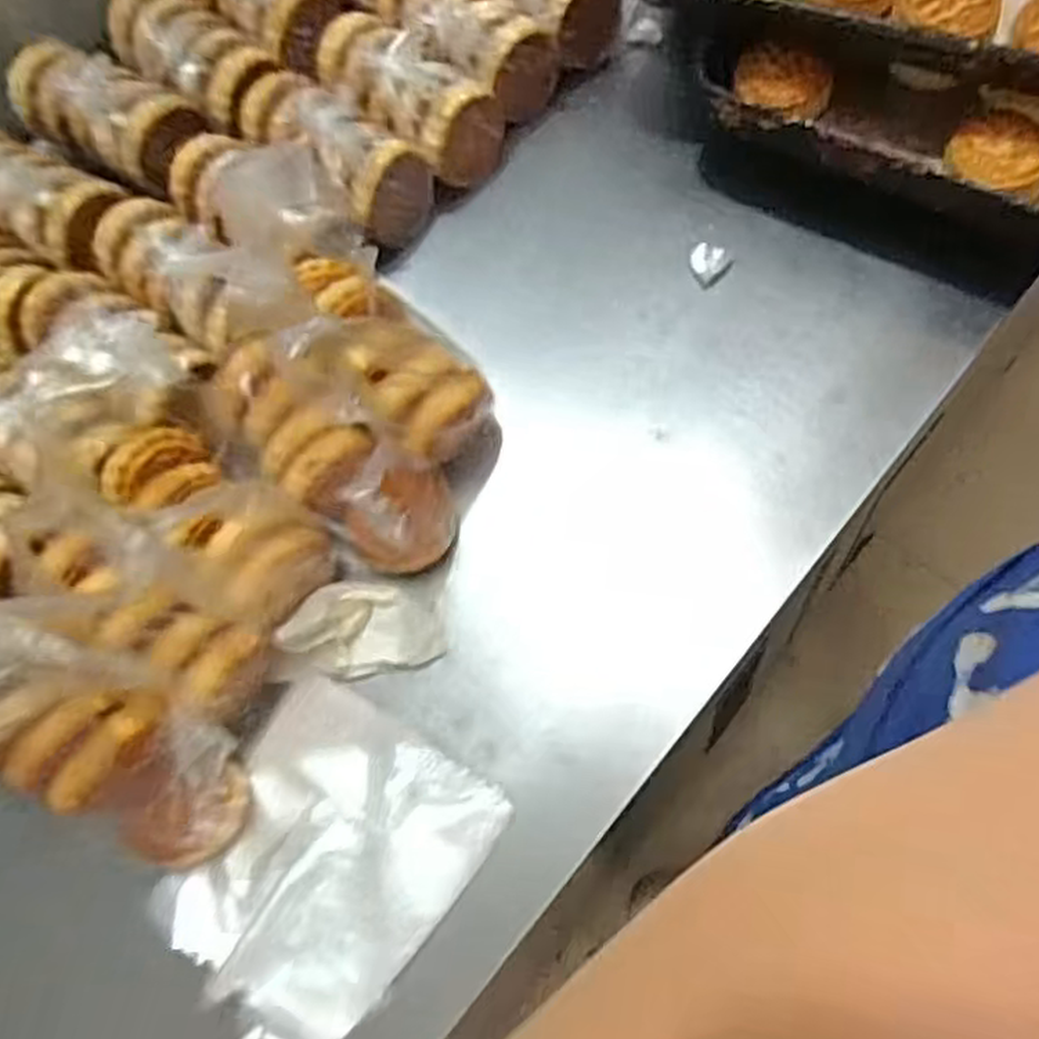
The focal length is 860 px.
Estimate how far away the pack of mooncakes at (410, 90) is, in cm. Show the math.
Endpoints: (328, 24), (497, 168)
True size ≈ 18.4 cm
Size in the image = sqrt((497 - 328)^2 + (168 - 24)^2) = 222 px
Depth = focal length * true size / size in the image = 860 * 18.4 / 222 = 71.3 cm
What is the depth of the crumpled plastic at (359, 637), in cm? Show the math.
Endpoints: (274, 642), (441, 617)
True size ≈ 11.9 cm
Size in the image = sqrt((441 - 274)^2 + (642 - 617)^2) = 169 px
Depth = focal length * true size / size in the image = 860 * 11.9 / 169 = 60.6 cm
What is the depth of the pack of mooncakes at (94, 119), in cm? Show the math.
Endpoints: (10, 62), (175, 153)
True size ≈ 15.6 cm
Size in the image = sqrt((175 - 10)^2 + (153 - 62)^2) = 188 px
Depth = focal length * true size / size in the image = 860 * 15.6 / 188 = 71.4 cm
